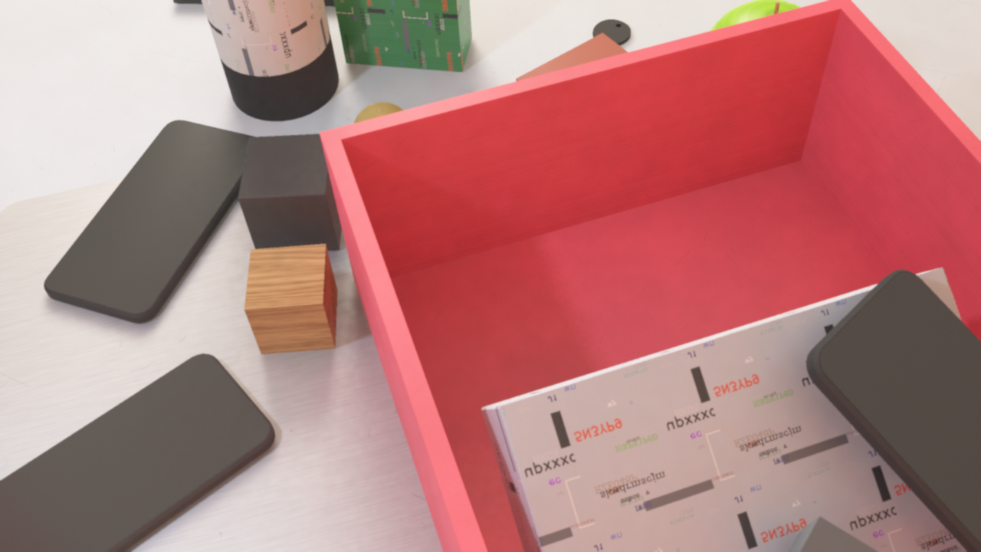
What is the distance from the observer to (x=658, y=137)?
0.604 metres

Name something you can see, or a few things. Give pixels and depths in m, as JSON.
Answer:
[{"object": "block", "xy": [291, 299], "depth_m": 0.563}, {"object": "phone", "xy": [152, 223], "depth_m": 0.648}]

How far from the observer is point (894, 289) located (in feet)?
1.402

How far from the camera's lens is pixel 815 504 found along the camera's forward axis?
423mm

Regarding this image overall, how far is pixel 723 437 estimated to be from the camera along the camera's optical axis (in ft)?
1.383

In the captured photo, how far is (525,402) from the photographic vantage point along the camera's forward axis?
0.413 meters

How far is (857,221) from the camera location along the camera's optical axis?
2.032 feet

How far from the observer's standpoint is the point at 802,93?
2.020 ft

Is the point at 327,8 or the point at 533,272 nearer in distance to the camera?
the point at 533,272

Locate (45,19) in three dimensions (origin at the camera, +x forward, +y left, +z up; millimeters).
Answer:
(797, 339, 195)

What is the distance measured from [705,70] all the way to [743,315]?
0.138 meters

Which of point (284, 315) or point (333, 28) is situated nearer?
point (284, 315)

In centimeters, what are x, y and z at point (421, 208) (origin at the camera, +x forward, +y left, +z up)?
(58.3, 3.8, 3.8)

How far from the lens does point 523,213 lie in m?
0.615

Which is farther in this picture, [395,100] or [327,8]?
[327,8]

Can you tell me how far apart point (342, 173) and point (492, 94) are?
3.58 inches

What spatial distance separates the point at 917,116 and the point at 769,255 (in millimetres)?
121

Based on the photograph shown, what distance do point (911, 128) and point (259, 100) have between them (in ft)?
1.337
